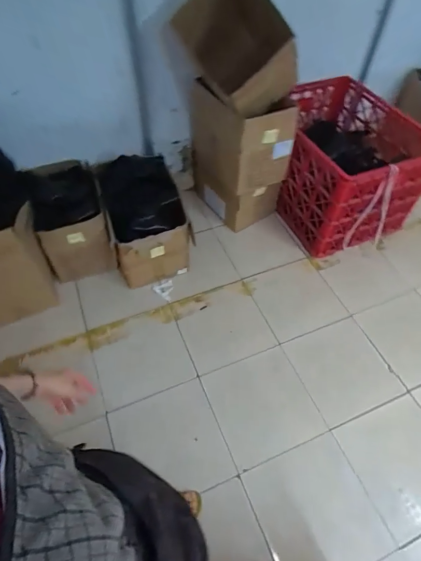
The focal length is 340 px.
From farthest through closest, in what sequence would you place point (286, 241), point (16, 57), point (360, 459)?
point (286, 241) → point (16, 57) → point (360, 459)

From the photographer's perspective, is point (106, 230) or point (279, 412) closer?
point (279, 412)

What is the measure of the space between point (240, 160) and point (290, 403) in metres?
1.082

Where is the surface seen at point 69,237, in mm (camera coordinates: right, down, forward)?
(-625, -192, 1528)

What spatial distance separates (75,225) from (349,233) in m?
1.353

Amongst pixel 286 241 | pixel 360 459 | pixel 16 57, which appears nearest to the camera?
pixel 360 459

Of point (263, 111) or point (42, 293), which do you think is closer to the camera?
point (263, 111)

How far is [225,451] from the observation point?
131.0cm

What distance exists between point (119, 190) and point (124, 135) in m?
0.292

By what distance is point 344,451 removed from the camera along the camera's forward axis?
1.313 metres

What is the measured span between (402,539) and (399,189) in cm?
143.4

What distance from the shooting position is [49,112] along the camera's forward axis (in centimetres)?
162.8

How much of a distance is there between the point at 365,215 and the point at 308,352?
732 mm

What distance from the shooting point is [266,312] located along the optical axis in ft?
5.442

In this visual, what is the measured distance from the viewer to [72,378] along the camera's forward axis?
2.469ft

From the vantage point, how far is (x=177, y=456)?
50.93 inches

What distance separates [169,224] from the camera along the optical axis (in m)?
1.617

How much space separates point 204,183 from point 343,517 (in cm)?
169.3

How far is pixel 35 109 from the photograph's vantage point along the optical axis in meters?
1.616

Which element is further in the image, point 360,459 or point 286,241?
point 286,241

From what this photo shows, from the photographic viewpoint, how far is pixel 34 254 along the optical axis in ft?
4.924

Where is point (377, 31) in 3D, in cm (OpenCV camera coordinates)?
(100.7, -150.1, 207.0)

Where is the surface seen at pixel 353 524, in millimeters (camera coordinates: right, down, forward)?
(491, 839, 1182)
